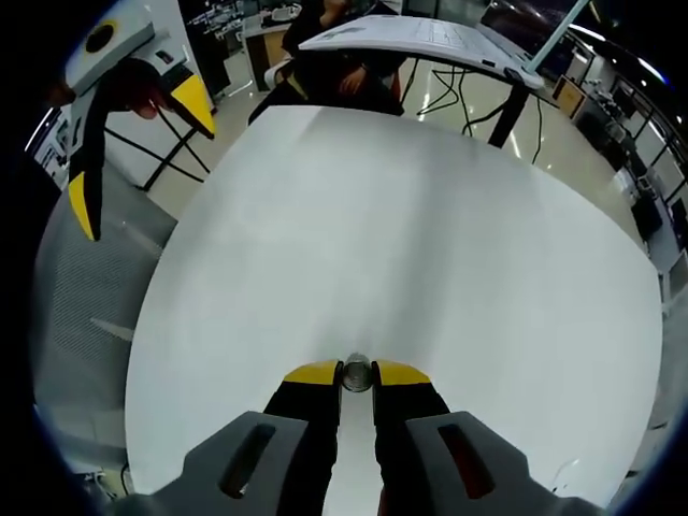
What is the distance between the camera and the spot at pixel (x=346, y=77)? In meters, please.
0.666
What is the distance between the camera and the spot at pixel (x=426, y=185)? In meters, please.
0.238
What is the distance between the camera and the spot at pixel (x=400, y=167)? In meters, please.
0.248
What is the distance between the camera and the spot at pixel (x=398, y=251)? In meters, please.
0.207
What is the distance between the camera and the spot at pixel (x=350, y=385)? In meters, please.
0.100
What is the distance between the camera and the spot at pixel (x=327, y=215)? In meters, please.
0.222
